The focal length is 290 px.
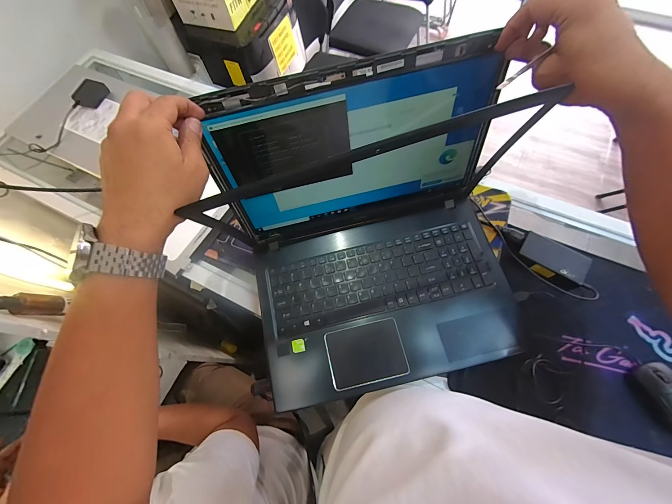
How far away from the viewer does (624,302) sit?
1.488 feet

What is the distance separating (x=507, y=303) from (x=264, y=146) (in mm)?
415

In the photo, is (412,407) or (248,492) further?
(248,492)

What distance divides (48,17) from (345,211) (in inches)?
35.71

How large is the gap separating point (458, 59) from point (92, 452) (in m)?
0.486

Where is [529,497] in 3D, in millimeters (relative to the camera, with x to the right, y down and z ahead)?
(131, 167, 198)

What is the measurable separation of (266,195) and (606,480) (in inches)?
17.05

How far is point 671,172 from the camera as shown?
0.258 metres

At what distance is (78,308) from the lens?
21.3 centimetres

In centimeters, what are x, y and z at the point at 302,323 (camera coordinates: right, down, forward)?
(-5.1, 10.8, 43.8)

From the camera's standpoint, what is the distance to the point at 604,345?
42.4 cm

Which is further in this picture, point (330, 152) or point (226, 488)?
point (226, 488)

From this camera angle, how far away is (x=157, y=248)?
246mm

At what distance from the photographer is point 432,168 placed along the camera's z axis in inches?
17.82

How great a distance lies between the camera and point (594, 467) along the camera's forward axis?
0.216 m

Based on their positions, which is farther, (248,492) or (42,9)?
(42,9)

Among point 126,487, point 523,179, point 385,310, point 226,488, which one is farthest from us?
point 523,179

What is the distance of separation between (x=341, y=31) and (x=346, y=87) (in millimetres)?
1865

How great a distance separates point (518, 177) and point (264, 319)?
1841mm

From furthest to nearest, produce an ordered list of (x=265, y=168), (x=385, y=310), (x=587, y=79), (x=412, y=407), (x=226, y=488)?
(x=226, y=488), (x=385, y=310), (x=265, y=168), (x=412, y=407), (x=587, y=79)

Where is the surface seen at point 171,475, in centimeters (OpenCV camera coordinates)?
(-29.1, 39.5, 51.3)

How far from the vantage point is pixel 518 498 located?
199 mm

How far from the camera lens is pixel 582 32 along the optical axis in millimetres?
257
